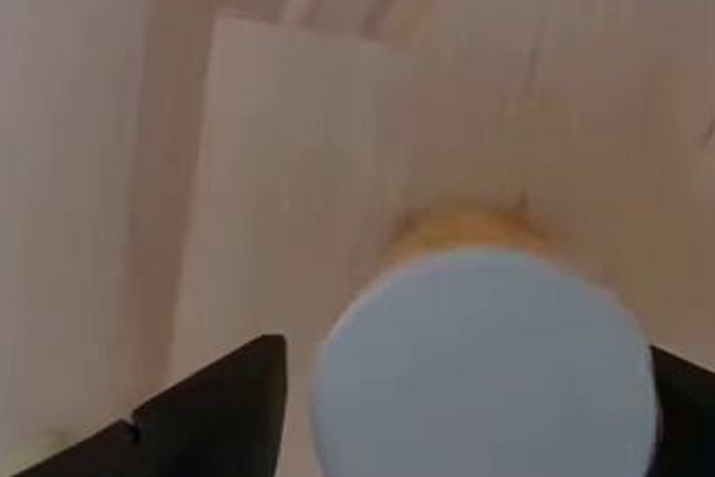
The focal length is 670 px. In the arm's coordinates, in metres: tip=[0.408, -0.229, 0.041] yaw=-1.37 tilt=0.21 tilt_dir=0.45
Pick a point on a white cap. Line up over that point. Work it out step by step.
White cap: at (477, 406)
Where the gripper would land: (458, 375)
Offset right in the picture ≈ 0.001 m
Offset up in the picture ≈ 0.004 m
Picture right, in the arm's axes = (cos(yaw), sin(yaw)) = (cos(-1.37), sin(-1.37)) = (0.199, -0.980)
Picture up, in the arm's axes = (-sin(yaw), cos(yaw)) = (0.980, 0.199)
Move = offset right · picture right + offset up · picture up = 0.001 · (0.199, -0.980) + 0.004 · (0.980, 0.199) = (0.004, 0.000) m
Target = tip + move = (0.408, -0.229) + (0.004, 0.000) = (0.412, -0.229) m
Distance to move = √(0.004² + 0.000²) = 0.004 m
Already lined up (within 0.02 m)? 0.004 < 0.02, so yes
